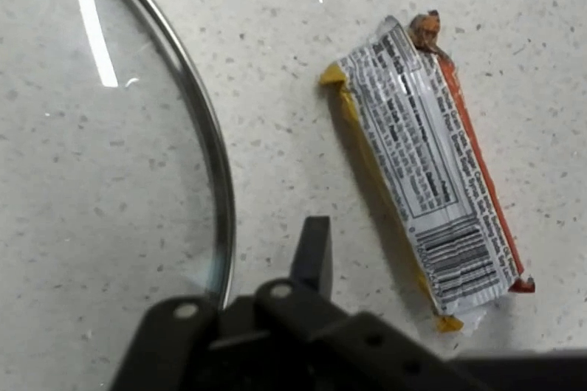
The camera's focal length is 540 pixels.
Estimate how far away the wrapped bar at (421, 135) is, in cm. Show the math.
True size: about 11.1 cm
Edges: (373, 36), (500, 297)
Size in the image = sqrt((500 - 373)^2 + (297 - 36)^2) = 290 px
Distance from the camera = focal length * true size / size in the image = 540 * 11.1 / 290 = 20.7 cm
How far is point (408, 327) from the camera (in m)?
0.240
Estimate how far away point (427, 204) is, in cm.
19.8
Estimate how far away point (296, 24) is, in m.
0.201
